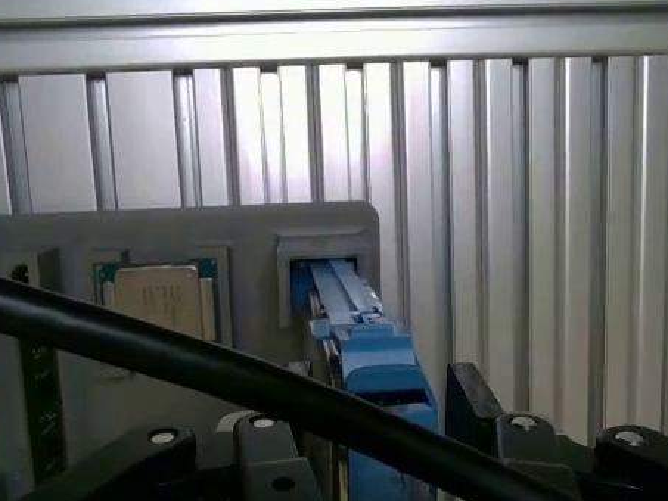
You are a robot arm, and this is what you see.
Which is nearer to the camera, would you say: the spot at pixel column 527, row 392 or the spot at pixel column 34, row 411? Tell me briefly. The spot at pixel column 34, row 411.
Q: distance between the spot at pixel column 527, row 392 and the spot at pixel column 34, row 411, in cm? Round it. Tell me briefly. That's roughly 24 cm.
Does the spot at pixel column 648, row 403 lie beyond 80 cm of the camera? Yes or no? No
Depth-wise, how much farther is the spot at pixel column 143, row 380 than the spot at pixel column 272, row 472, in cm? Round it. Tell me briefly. by 18 cm
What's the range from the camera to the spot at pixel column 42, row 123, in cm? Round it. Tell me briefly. 26 cm.
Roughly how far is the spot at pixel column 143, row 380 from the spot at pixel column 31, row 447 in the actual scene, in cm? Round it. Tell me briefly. Around 5 cm.
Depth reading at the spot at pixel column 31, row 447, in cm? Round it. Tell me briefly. I'd estimate 26 cm.
